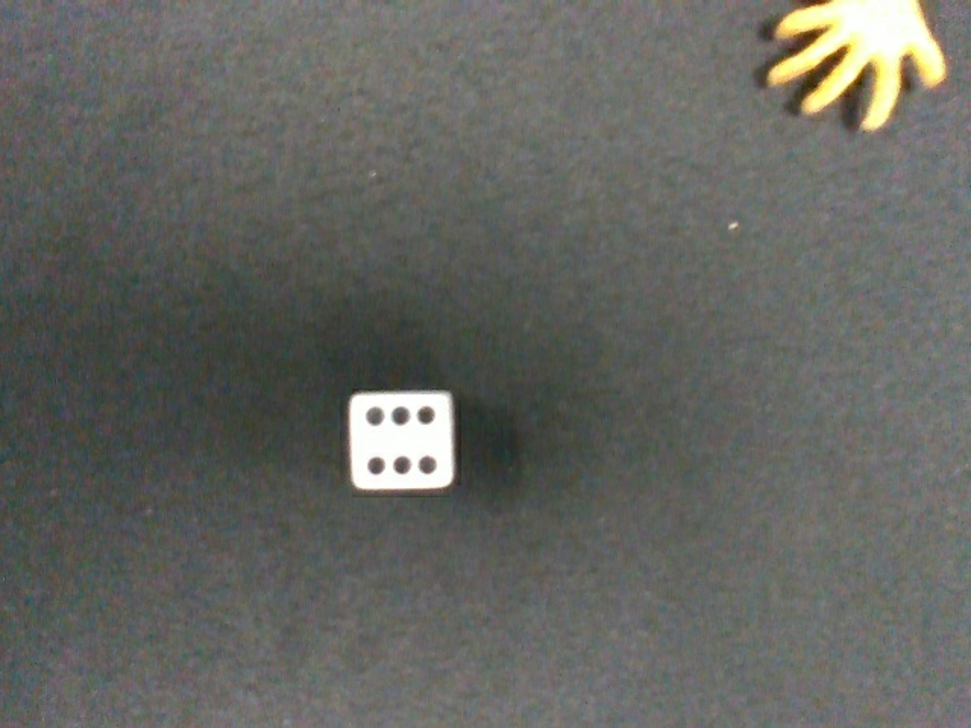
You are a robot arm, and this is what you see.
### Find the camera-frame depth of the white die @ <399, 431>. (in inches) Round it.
6 inches

